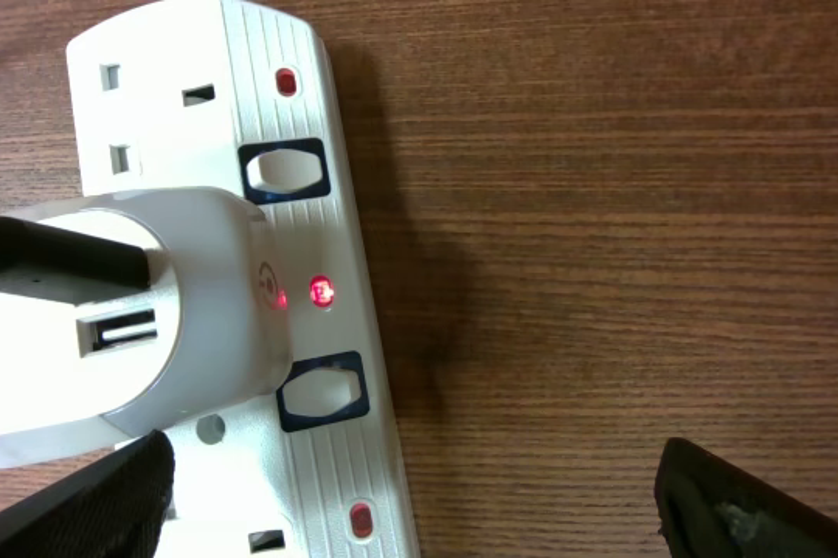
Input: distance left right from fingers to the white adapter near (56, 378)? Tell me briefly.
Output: Roughly 6.2cm left.
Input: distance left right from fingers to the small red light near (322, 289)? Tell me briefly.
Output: Roughly 2.3cm left.
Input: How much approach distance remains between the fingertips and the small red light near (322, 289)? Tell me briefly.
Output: 3.7cm more.
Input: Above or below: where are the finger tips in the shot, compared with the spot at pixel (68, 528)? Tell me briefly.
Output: The finger tips appear above the spot at pixel (68, 528) in the shot.
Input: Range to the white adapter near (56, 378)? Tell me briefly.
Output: Somewhere near 8.7cm.
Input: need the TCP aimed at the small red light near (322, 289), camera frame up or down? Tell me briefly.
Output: Up in the wrist-cam view.
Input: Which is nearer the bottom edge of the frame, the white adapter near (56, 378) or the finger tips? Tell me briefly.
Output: The finger tips are closer to the bottom edge than the white adapter near (56, 378).
